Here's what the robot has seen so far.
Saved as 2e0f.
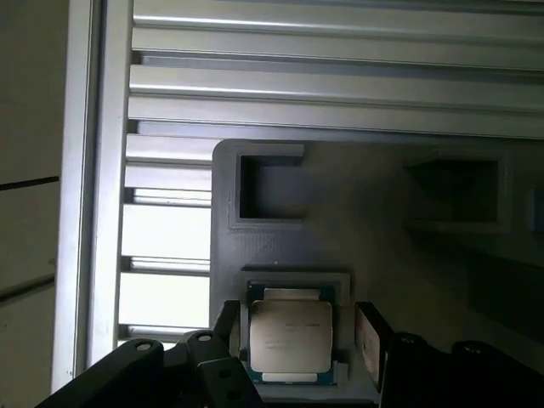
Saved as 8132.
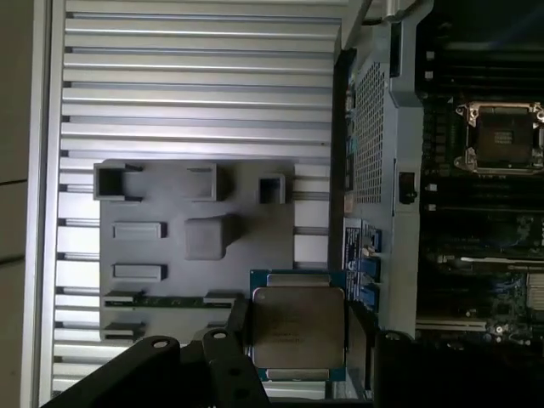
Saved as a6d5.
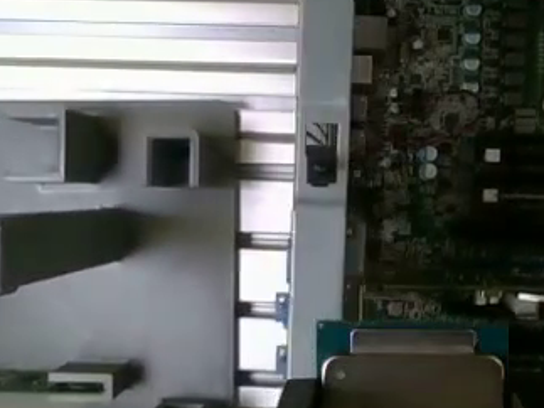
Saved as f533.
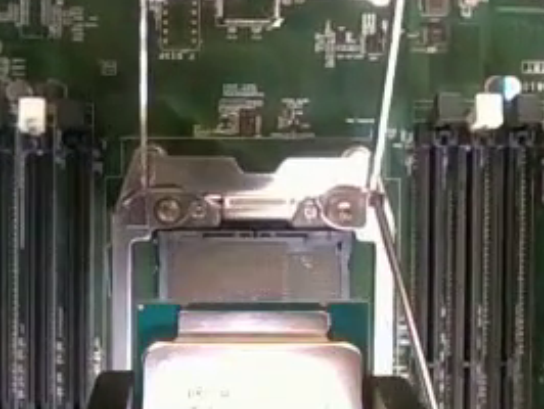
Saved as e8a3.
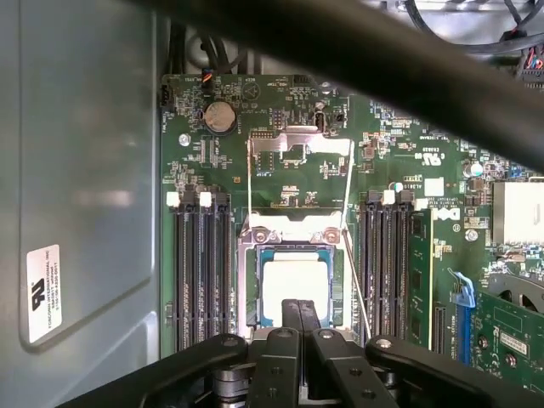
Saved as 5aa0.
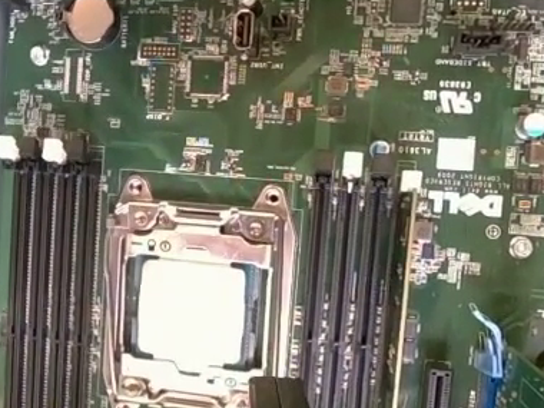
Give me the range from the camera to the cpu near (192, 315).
218 millimeters.

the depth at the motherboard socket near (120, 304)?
224 millimeters.

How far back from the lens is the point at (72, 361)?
231 millimeters.

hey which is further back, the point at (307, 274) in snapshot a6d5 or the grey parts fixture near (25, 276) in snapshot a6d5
The grey parts fixture near (25, 276) in snapshot a6d5.

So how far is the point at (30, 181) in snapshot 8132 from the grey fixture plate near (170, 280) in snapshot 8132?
201 millimeters.

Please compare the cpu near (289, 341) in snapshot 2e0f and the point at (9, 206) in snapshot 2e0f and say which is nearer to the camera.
The cpu near (289, 341) in snapshot 2e0f.

